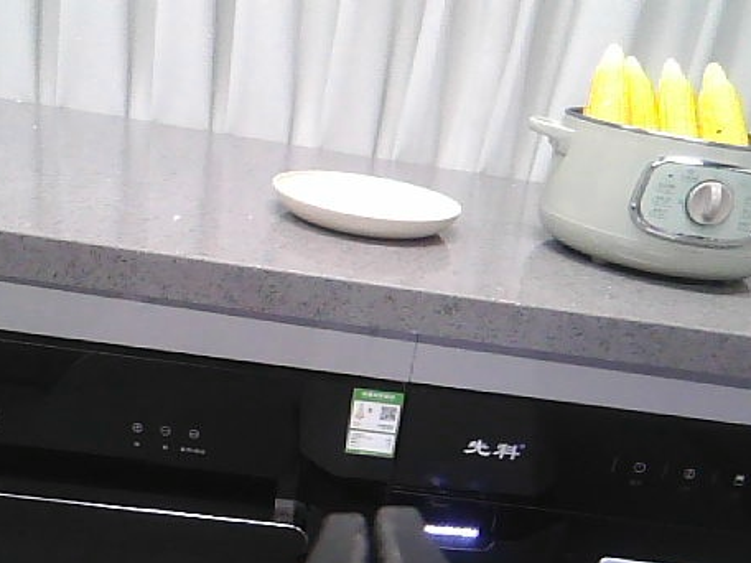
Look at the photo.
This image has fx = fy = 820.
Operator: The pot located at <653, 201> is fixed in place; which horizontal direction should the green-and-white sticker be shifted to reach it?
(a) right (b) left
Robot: (a) right
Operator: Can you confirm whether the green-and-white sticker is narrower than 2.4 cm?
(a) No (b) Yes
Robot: (a) No
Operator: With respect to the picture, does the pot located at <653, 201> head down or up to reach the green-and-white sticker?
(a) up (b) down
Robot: (b) down
